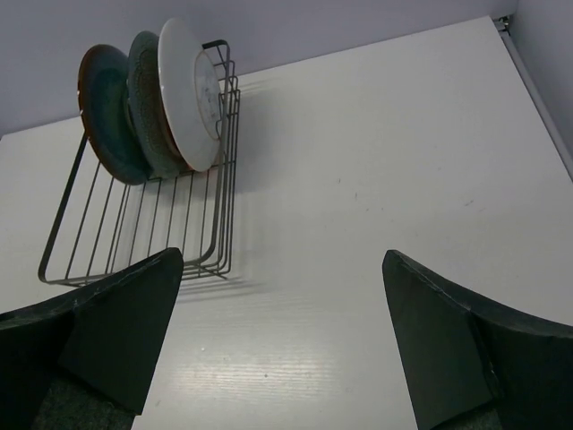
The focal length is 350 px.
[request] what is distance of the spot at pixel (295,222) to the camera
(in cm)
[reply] Approximately 50.1cm.
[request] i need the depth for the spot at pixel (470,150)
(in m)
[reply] Approximately 0.484m.
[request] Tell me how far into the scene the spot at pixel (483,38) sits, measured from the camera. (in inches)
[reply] Approximately 22.5in.
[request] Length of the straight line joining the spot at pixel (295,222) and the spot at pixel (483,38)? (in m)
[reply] Approximately 0.436m.
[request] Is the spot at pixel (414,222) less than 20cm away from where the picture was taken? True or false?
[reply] False.
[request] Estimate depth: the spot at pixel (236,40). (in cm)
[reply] Approximately 65.1cm.
